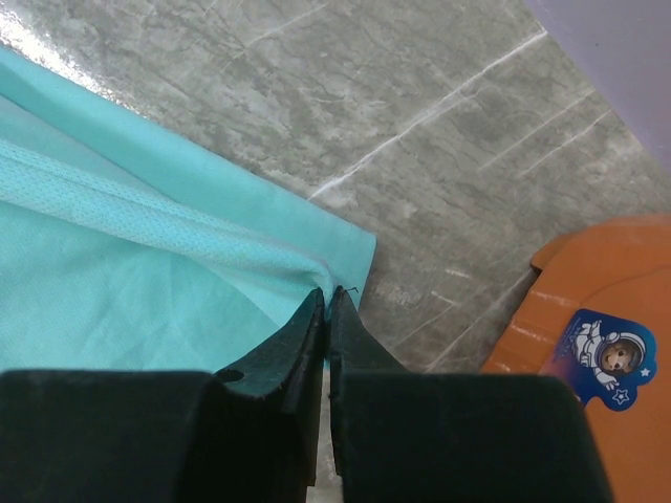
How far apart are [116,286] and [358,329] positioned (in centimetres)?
14.1

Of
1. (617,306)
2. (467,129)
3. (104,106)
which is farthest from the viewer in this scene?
(467,129)

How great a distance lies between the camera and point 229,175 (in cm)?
19.6

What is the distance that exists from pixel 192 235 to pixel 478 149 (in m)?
0.158

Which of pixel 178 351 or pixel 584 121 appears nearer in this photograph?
pixel 178 351

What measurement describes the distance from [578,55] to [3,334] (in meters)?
0.330

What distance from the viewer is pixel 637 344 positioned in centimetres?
14.6

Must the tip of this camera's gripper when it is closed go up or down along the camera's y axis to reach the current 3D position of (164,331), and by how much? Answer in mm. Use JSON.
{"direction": "down", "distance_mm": 21}

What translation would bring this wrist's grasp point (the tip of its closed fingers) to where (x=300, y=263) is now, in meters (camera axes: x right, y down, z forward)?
(-0.013, -0.013, 0.021)

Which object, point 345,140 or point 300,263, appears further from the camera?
point 345,140

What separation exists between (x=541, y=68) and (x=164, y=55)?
202 mm

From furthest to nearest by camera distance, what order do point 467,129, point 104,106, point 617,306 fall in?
1. point 467,129
2. point 104,106
3. point 617,306

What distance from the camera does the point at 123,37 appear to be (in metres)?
0.183

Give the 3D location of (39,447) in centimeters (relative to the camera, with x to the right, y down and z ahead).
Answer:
(-2.3, 1.5, 3.0)

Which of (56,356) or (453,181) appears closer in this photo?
(56,356)

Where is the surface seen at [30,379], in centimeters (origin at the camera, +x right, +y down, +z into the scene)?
(-2.6, 1.1, 3.4)

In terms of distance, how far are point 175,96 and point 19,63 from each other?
63mm

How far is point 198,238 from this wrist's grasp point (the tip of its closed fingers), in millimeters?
62

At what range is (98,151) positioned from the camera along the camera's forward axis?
18.3 centimetres

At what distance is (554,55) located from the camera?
235mm

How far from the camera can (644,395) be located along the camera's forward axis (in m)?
0.134

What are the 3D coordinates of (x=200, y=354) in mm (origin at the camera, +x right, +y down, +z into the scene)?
(-70, 52, 202)

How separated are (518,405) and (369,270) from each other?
0.618ft

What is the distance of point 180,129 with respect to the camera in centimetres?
19.2

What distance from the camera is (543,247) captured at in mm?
245

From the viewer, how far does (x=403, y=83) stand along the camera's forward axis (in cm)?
21.6

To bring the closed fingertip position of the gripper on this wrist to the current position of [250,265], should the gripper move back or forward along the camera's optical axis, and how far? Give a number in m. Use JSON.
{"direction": "forward", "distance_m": 0.029}
